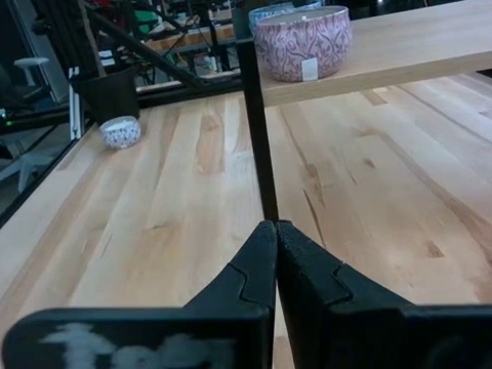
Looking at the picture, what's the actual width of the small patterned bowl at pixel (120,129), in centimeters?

approx. 6.1 cm

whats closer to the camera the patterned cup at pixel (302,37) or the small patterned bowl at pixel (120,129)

the patterned cup

